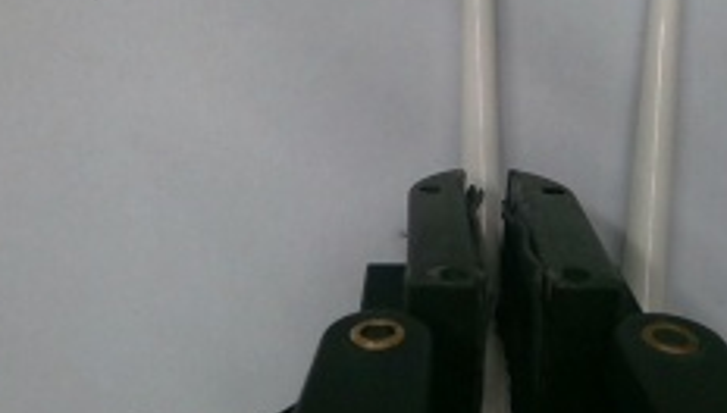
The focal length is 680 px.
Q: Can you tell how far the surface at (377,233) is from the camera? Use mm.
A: Roughly 112mm.
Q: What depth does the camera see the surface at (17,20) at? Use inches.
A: Maybe 5.1in.
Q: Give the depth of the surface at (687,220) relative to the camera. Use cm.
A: I'd estimate 10.8cm.
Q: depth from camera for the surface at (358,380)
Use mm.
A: Estimated at 63mm.
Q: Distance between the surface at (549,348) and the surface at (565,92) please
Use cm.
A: Estimated: 5.8cm.
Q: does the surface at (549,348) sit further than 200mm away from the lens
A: No.
